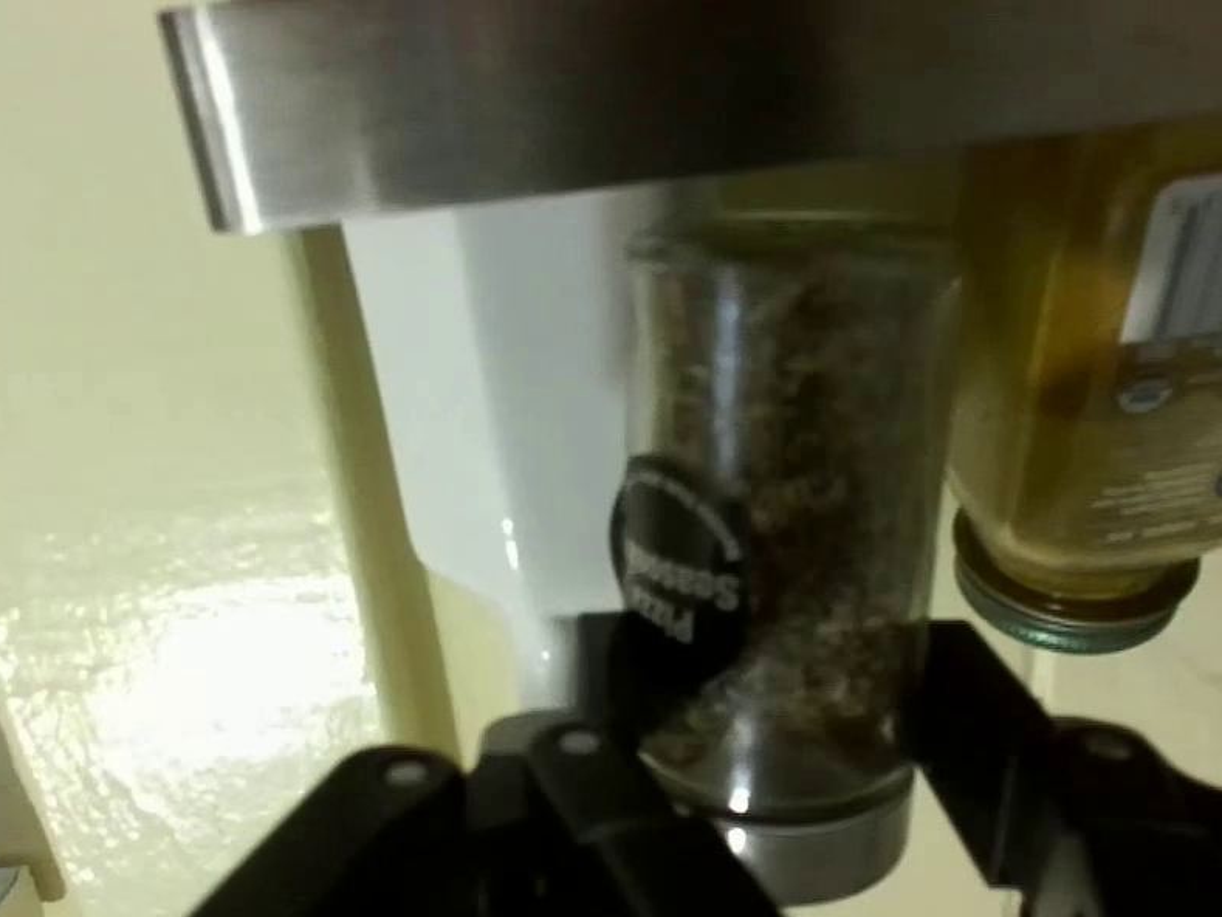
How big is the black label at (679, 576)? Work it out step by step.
Physical span ≈ 2.4 cm
Edges: (676, 465), (682, 656)
Span in the image = √((682 - 676)² + (656 - 465)²) = 191 px
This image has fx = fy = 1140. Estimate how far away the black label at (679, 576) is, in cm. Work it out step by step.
Depth = focal length × physical span / span in the image = 1140 × 2.4 / 191 = 14.3 cm
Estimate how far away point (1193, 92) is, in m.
0.125
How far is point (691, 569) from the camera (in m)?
0.139
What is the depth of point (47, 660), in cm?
23.8
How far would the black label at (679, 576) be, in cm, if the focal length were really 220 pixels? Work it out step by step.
Depth = focal length × physical span / span in the image = 220 × 2.4 / 191 = 2.8 cm
